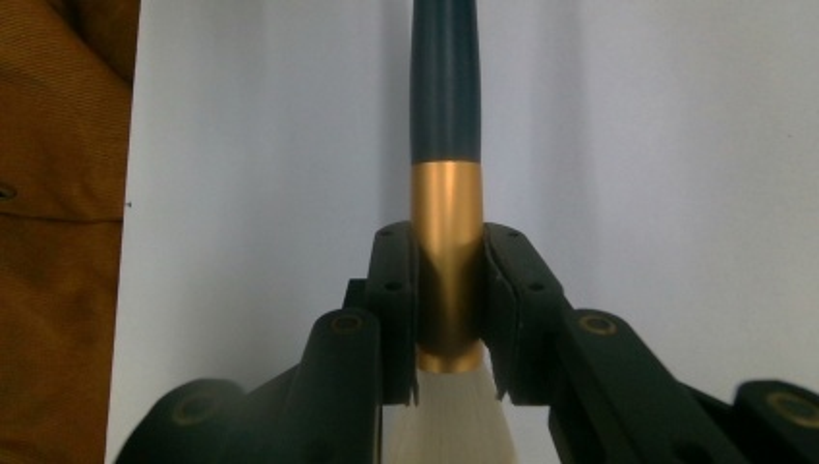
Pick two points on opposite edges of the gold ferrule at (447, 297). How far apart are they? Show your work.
Real size ≈ 4.4 cm
Edges: (447, 161), (447, 372)
Size in the image = 372 - 161 = 211 px
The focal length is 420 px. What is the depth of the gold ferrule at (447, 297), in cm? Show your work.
Depth = focal length · real size / size in the image = 420 · 4.4 / 211 = 8.8 cm
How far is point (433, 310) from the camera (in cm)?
9.0
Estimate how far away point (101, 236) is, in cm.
22.5
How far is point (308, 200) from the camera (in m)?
0.174
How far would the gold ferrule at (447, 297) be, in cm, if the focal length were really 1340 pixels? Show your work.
Depth = focal length · real size / size in the image = 1340 · 4.4 / 211 = 27.9 cm
